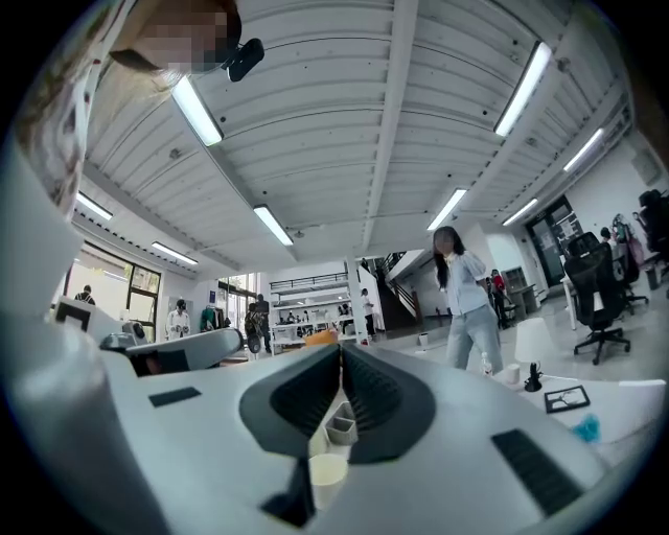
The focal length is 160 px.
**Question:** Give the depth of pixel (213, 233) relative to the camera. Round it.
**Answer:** 2.8 m.

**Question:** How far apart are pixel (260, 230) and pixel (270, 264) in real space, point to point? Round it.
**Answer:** 1.7 m.

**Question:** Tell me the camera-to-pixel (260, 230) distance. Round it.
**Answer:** 3.0 m.

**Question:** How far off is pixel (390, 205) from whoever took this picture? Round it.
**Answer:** 2.9 m.

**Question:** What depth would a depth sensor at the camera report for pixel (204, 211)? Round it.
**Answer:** 2.2 m.

